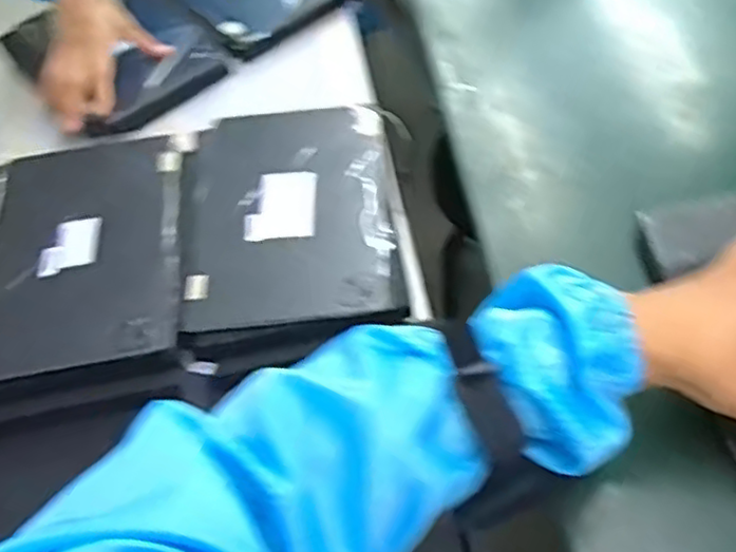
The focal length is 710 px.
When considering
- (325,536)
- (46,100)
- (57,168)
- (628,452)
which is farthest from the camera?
(46,100)

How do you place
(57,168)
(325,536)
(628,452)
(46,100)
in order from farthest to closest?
(46,100) → (57,168) → (628,452) → (325,536)

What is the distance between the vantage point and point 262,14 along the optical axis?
908mm

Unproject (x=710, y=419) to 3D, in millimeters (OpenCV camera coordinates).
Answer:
(216, 90, 421)

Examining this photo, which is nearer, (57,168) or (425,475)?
(425,475)

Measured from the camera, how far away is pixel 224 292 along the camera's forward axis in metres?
0.626

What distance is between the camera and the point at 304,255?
63.6 cm

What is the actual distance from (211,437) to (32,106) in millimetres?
664

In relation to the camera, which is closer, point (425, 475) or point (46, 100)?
point (425, 475)

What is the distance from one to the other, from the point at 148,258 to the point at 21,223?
0.133 m

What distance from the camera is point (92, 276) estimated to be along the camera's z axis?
0.646 m

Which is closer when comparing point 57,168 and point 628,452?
point 628,452

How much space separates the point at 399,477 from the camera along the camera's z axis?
33.9 centimetres

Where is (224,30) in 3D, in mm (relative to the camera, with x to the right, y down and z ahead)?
(-166, -294, 888)

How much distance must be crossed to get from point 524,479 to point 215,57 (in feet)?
2.231

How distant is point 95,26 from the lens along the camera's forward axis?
831 millimetres

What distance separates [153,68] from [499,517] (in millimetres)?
689

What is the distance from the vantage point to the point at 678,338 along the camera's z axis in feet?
1.195

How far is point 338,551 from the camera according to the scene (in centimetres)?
33.3

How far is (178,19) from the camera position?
0.932 metres

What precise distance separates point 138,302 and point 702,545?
18.48 inches

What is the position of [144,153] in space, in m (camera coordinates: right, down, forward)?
(-0.210, -0.117, 0.720)

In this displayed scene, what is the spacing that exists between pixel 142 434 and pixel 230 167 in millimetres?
404
